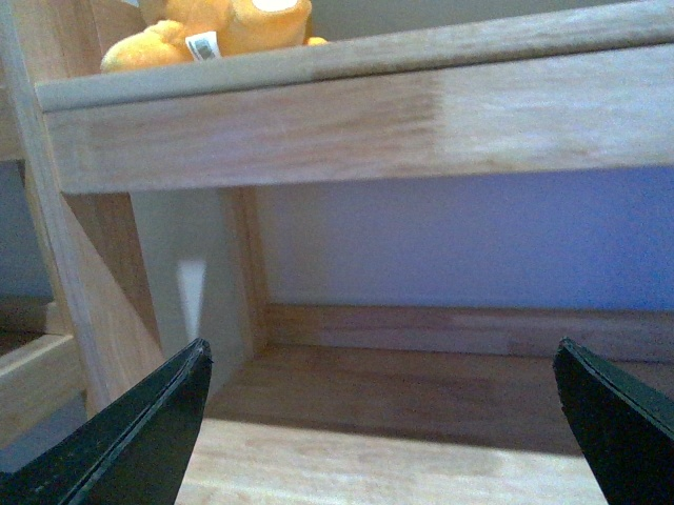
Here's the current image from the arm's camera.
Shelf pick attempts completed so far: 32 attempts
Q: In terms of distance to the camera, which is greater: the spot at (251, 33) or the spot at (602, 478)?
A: spot at (251, 33)
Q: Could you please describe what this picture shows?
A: The picture shows a wooden shelving unit with an empty compartment, an orange stuffed toy on the upper shelf, and two dark gripper fingers in the foreground.
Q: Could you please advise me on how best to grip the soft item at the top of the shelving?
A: Grasp its soft body gently and lift it clear of the shelf edge, avoiding pulling on the tag.
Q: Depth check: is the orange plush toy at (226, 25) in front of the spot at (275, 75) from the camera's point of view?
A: No
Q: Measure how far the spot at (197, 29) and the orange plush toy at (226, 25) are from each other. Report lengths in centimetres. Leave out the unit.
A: 2.1
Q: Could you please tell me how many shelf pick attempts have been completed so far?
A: 32 attempts
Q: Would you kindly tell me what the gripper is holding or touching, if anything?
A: Nothing; it appears empty.
